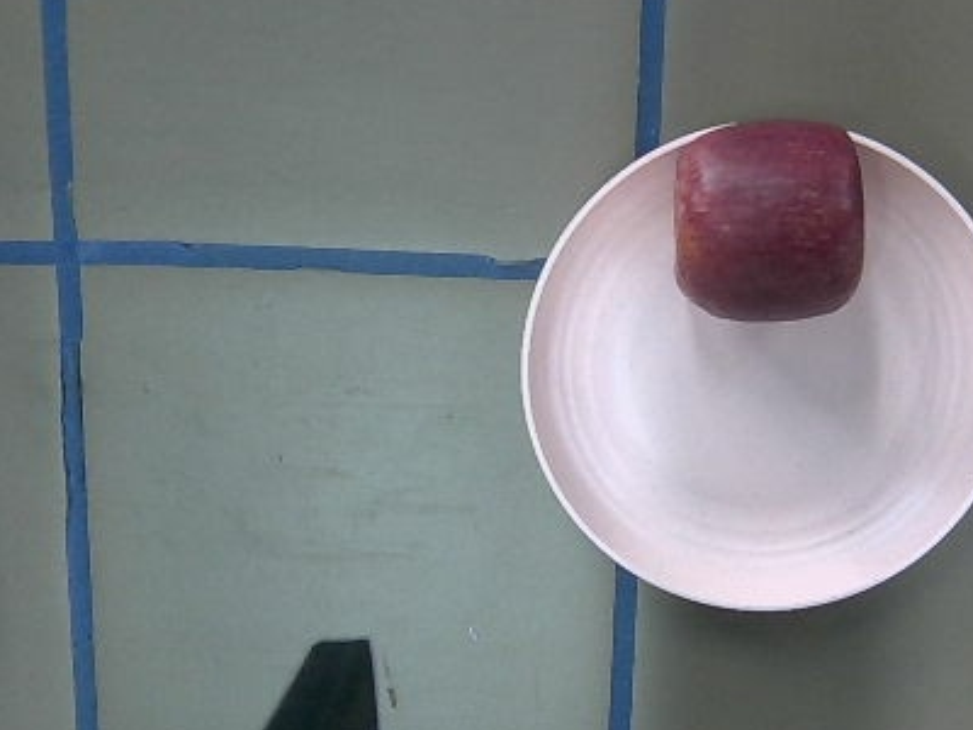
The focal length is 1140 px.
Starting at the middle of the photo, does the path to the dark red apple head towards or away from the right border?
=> Towards
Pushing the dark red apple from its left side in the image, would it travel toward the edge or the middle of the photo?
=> The edge
